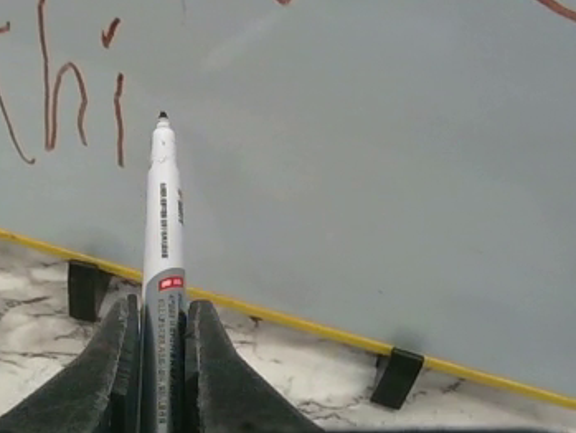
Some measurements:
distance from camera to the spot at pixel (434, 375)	295 millimeters
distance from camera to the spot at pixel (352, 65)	197 millimeters
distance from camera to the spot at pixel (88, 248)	283 millimeters
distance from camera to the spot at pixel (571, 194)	209 millimeters
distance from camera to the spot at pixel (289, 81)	205 millimeters
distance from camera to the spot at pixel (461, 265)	238 millimeters
